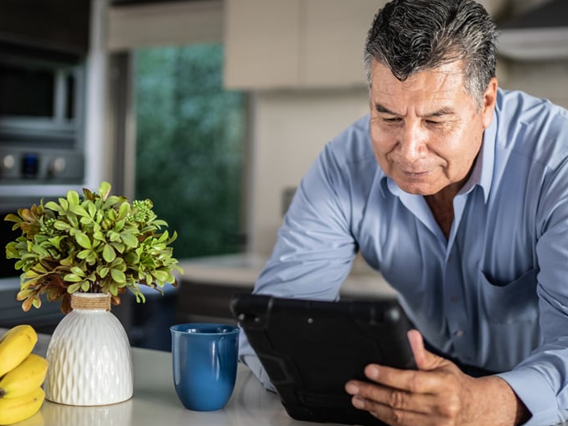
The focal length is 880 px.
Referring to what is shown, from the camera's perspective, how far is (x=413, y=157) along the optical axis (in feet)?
4.40

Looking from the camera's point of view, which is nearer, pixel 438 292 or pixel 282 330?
pixel 282 330

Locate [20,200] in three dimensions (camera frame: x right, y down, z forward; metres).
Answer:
(-1.14, -0.05, 3.77)

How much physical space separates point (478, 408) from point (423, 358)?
112 mm

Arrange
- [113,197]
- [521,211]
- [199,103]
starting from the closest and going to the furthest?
[113,197] → [521,211] → [199,103]

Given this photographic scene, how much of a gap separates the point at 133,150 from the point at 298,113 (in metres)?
1.14

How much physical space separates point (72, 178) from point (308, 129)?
43.6 inches

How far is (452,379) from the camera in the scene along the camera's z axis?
109 centimetres

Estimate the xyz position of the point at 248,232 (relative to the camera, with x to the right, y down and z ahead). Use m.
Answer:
(-0.17, 0.10, 4.30)

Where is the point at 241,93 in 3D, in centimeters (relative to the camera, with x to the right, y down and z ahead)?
(-21, -61, 444)

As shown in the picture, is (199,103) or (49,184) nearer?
(49,184)

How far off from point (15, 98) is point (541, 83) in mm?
2204

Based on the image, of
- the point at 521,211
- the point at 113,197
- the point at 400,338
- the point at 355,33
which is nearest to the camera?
the point at 400,338

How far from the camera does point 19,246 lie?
4.15 feet

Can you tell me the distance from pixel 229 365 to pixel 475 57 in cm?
60

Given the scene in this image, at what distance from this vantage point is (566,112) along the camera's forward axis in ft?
5.33

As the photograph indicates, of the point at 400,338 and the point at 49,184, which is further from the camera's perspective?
the point at 49,184

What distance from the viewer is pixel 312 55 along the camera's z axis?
3.53 metres

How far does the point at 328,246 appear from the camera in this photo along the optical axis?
1.64 meters

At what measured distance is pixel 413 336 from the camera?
1082mm

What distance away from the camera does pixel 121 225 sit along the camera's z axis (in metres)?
1.23

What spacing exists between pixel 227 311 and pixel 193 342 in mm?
2084

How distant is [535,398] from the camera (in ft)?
3.84
